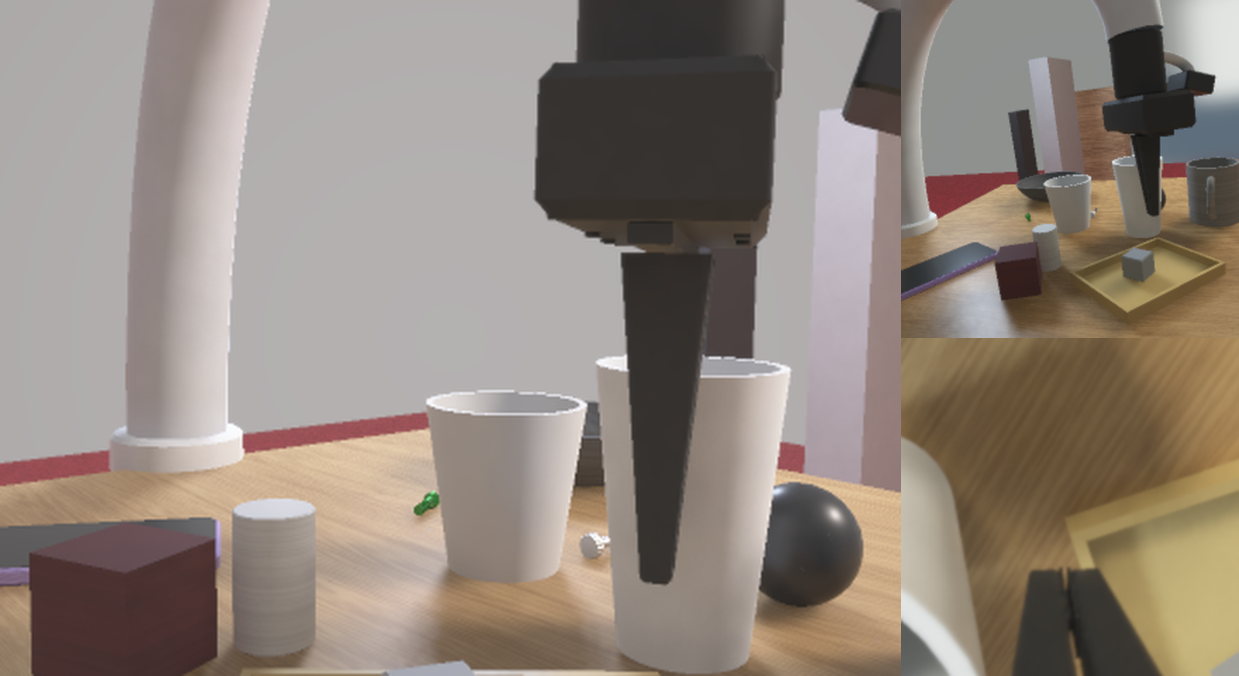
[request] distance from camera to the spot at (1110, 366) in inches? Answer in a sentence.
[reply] The spot at (1110, 366) sits about 7.3 inches away.
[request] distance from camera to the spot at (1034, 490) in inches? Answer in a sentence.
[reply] It's about 7.7 inches away.
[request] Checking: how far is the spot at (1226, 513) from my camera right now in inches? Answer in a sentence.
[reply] It's about 7.9 inches away.
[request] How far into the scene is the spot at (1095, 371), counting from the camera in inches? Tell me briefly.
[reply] Looks like 7.3 inches.
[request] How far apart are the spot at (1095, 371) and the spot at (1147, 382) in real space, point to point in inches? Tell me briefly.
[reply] 0.6 inches
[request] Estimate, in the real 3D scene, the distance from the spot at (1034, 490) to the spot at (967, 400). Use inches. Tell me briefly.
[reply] Somewhere around 1.3 inches.
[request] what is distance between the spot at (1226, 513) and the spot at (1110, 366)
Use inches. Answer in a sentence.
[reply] They're about 2.2 inches apart.
